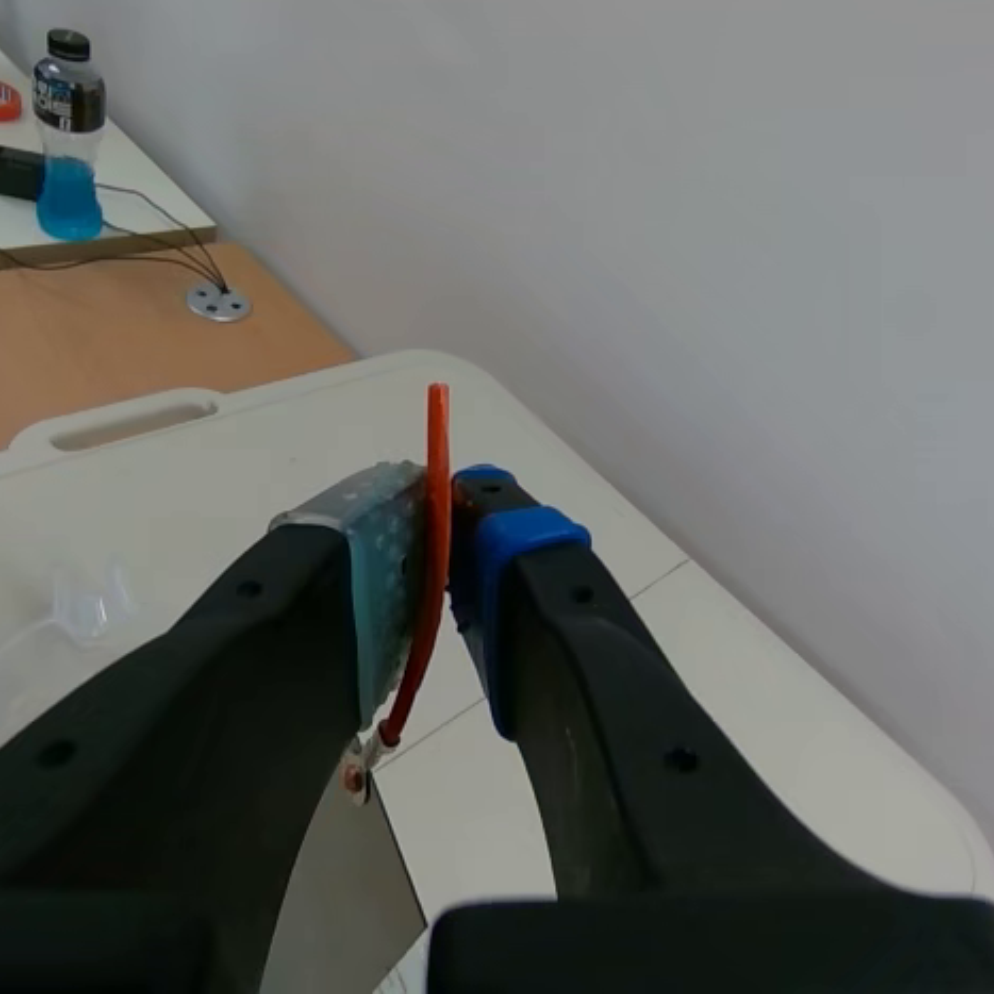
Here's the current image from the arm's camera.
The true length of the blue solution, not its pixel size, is 9.0 cm.
